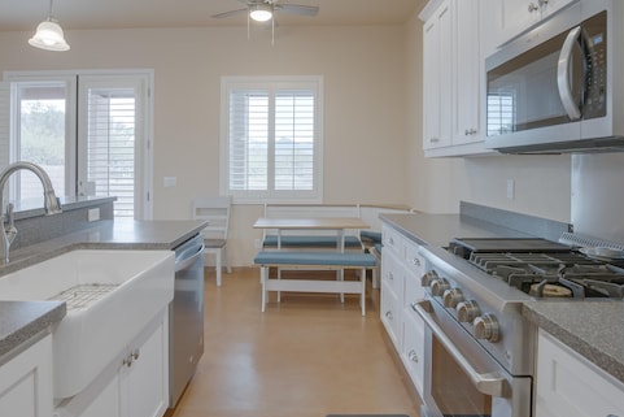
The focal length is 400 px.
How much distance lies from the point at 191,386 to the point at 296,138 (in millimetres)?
3218

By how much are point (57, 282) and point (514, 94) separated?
2.05 m

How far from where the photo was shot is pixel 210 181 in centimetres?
496

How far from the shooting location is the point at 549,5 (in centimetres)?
137

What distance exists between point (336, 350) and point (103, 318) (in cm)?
197

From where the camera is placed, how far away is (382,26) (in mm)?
4772

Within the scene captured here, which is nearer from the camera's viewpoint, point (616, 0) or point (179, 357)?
point (616, 0)

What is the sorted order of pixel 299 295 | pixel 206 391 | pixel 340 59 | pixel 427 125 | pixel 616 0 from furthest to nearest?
pixel 340 59 > pixel 299 295 > pixel 427 125 > pixel 206 391 > pixel 616 0

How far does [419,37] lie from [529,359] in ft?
12.7

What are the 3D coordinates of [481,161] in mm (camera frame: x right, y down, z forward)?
(1190, -334, 2819)

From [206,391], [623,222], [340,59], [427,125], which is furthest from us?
[340,59]

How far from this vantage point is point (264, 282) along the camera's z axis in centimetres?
358

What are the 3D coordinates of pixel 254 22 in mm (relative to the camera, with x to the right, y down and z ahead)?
(-676, -2197, 4557)

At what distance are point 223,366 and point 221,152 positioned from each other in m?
2.94

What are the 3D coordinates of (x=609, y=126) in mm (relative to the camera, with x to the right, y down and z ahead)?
(781, -217, 1062)

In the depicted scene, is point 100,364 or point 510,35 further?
point 510,35

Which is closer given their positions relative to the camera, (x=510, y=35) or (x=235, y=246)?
(x=510, y=35)

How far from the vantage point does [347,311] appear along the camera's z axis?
361 cm

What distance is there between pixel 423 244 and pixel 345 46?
3603 mm

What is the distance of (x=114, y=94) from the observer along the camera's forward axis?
192 inches

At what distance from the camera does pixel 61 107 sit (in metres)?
4.90

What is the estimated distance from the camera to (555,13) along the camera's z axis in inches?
52.6

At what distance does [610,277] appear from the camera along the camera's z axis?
1219 mm
